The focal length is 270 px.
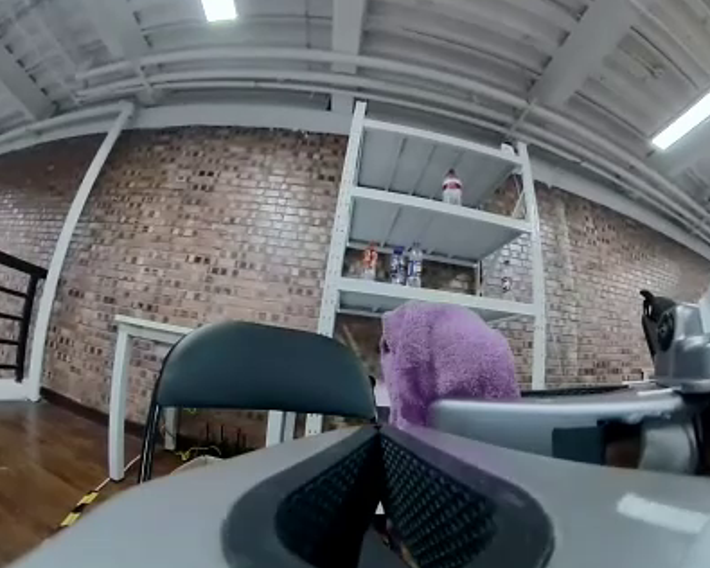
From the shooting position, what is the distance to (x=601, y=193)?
2.219m

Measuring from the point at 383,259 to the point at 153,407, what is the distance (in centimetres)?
152.8

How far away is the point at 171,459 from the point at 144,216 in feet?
5.491

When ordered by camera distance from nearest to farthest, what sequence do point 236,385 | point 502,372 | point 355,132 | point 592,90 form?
point 502,372 < point 236,385 < point 355,132 < point 592,90

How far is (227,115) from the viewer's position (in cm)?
202.9

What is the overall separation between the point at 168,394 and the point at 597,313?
283.4 cm

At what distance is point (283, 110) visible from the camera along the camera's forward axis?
2.076 m

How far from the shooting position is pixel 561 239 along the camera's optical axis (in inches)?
78.70

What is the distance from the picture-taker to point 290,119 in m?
2.054

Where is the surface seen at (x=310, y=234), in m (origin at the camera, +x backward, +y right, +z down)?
(-1.807, -0.302, -0.333)

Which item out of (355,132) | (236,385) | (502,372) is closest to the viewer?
(502,372)

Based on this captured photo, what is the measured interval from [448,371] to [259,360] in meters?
0.480

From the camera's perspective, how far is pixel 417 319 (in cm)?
15.0

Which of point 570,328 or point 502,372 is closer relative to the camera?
point 502,372

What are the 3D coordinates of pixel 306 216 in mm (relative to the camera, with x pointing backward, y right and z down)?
(-1838, -335, -464)

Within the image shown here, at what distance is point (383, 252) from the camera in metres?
1.780

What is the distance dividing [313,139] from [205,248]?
1.162m

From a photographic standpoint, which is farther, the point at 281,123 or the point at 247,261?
the point at 281,123

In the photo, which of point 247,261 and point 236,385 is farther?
point 247,261

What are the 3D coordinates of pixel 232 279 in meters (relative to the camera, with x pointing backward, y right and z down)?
(-1.691, -0.792, -0.034)

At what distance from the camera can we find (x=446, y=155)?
4.681 ft

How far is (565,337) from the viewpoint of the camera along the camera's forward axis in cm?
176.7

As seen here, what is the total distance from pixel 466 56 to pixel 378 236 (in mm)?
1755
